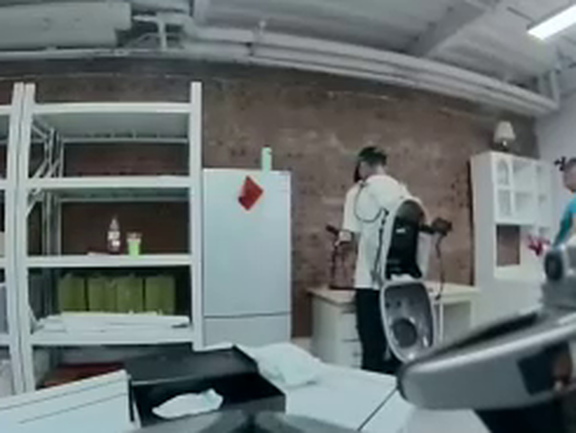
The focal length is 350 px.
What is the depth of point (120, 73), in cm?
253.8
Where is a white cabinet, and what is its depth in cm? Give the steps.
Location: (249, 256)
Opposite edges: (202, 257), (291, 257)
Span in pixels = 291 − 202 = 89 px
Actual span ≈ 53.1 cm
Distance = focal length × actual span ÷ span in pixels = 350 × 53.1 ÷ 89 = 208.8 cm
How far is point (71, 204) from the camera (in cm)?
242.9
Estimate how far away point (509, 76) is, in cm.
323.3
